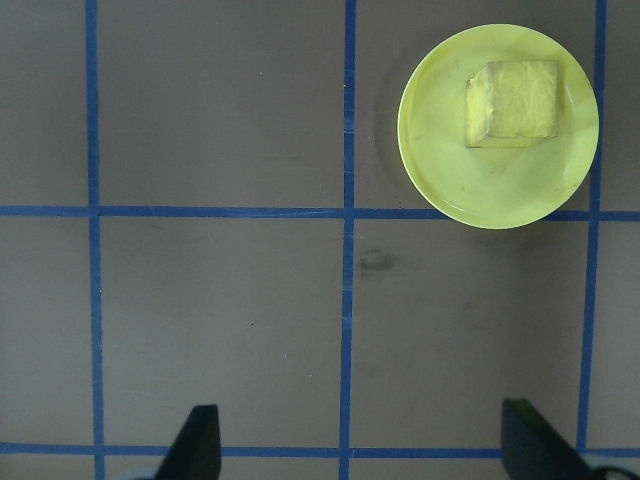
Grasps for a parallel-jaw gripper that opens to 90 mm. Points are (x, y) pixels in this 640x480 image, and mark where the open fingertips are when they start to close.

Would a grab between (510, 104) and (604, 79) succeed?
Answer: No

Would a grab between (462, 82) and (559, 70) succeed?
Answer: Yes

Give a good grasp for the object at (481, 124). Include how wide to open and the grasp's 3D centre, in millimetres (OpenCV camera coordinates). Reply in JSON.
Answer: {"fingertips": [[501, 154], [516, 59]], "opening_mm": 85, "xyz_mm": [166, -119, 414]}

